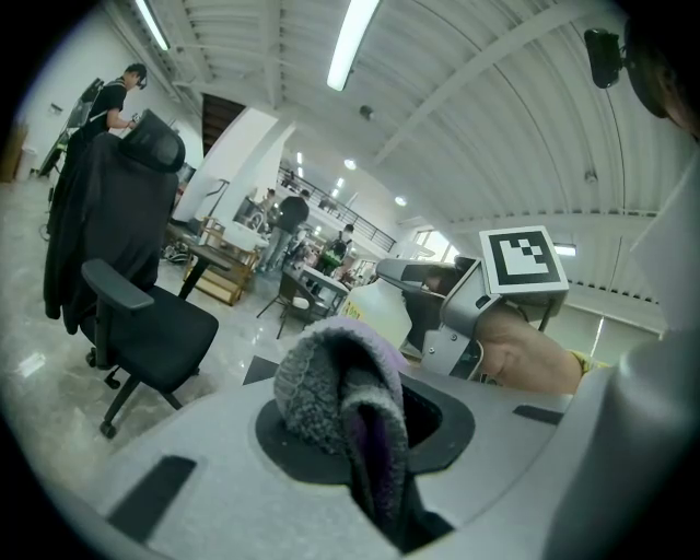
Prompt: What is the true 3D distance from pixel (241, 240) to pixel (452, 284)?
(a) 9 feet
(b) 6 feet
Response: b

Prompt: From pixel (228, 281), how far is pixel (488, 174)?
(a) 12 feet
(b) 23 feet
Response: a

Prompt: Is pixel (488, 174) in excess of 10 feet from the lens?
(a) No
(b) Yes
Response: a

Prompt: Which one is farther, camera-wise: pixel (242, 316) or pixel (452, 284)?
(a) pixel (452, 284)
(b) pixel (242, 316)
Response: b

